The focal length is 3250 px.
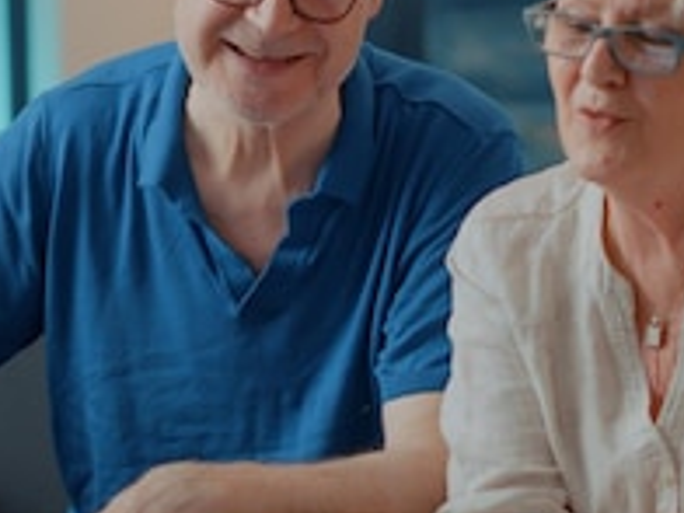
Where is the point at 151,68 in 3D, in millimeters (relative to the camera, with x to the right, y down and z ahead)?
(-160, -158, 2729)

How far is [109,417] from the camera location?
267 cm

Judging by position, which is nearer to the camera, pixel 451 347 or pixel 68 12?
pixel 451 347

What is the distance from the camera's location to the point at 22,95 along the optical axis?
5311mm

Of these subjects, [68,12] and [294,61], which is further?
[68,12]

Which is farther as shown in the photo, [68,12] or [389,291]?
[68,12]

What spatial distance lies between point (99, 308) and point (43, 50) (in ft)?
8.72

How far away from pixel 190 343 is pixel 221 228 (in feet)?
0.32

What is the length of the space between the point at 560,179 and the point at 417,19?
3446 millimetres

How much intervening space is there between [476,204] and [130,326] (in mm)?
304

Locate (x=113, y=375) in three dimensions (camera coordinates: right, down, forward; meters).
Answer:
(-0.19, 0.10, 2.67)

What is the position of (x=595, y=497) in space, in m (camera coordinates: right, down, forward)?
(0.19, 0.18, 2.40)

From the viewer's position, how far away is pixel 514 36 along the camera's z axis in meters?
5.87

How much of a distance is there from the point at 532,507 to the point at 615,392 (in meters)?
0.11

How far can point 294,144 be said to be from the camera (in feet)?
8.63

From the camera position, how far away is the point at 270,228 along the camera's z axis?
8.66 ft

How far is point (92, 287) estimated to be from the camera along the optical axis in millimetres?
2688

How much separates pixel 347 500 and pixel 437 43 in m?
3.55

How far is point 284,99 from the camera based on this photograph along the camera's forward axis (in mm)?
2551

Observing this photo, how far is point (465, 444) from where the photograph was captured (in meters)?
2.41
